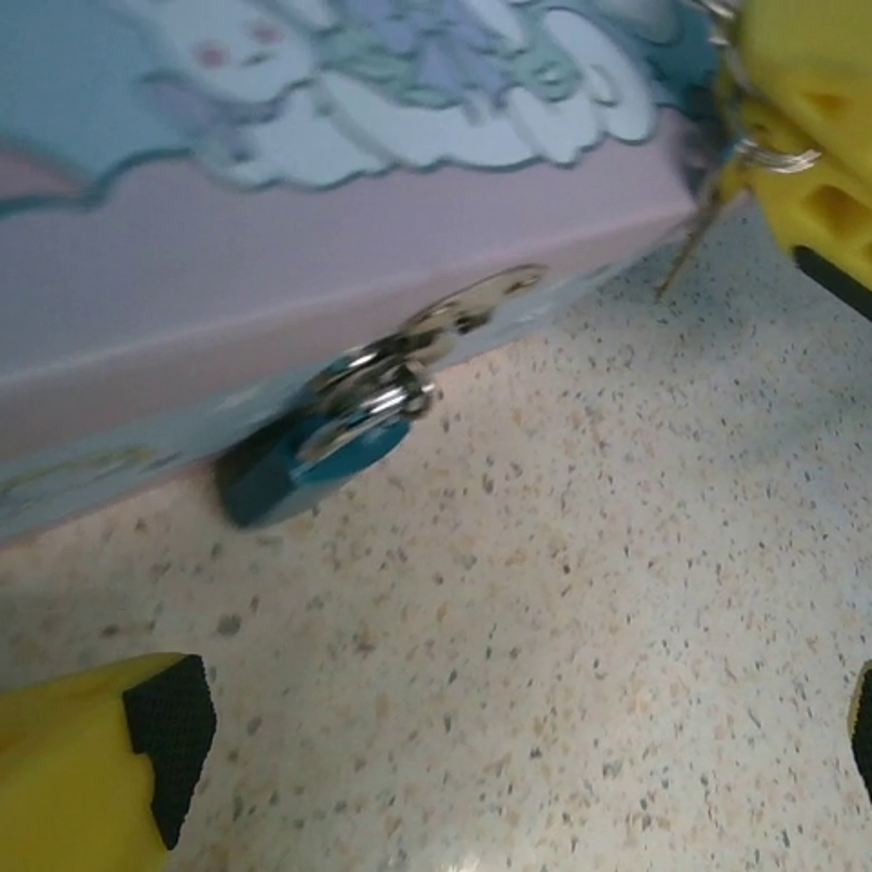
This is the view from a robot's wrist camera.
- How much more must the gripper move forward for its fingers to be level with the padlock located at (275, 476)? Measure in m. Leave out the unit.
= 0.023
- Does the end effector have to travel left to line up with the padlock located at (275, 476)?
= yes
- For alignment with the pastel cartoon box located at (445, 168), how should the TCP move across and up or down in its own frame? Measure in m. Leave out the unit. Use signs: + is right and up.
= [-0.009, 0.064]
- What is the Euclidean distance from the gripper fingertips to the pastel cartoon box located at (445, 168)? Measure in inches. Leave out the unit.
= 2.6
